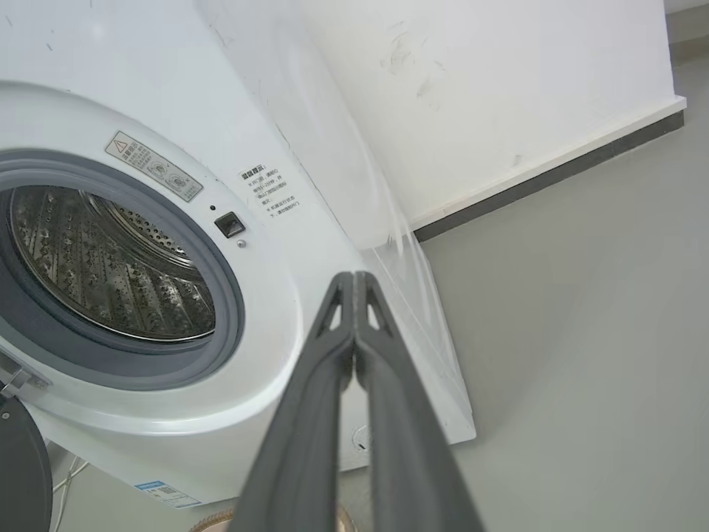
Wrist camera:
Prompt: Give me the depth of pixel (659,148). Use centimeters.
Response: It's roughly 83.9 cm from the lens.

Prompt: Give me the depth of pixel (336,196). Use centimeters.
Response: It's roughly 35.9 cm from the lens.

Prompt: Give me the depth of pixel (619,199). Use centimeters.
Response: It's roughly 78.8 cm from the lens.

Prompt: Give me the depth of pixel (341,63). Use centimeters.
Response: It's roughly 79.7 cm from the lens.

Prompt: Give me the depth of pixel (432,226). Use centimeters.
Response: It's roughly 101.9 cm from the lens.

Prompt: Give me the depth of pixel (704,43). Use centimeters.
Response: It's roughly 99.3 cm from the lens.

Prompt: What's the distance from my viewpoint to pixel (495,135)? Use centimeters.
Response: It's roughly 87.4 cm from the lens.

